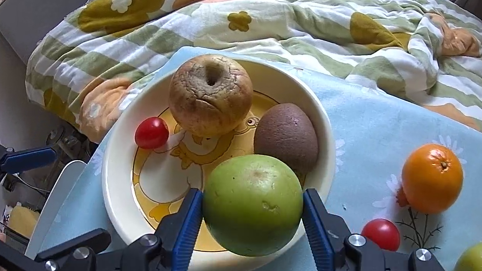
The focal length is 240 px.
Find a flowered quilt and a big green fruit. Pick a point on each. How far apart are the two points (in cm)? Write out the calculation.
Flowered quilt: at (321, 12), depth ≈ 55.8 cm
Big green fruit: at (253, 196), depth ≈ 9.8 cm
Offset in the image plane ≈ 40.8 cm
Depth offset = 55.8 − 9.8 = 46.0 cm
Total distance = √(offset in the image plane² + depth offset²) = √(40.8² + 46.0²) = 61.5 cm
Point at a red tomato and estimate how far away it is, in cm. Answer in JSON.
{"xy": [152, 132], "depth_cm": 20.4}
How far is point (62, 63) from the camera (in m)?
0.589
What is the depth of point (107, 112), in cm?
53.5
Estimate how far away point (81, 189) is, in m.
0.206
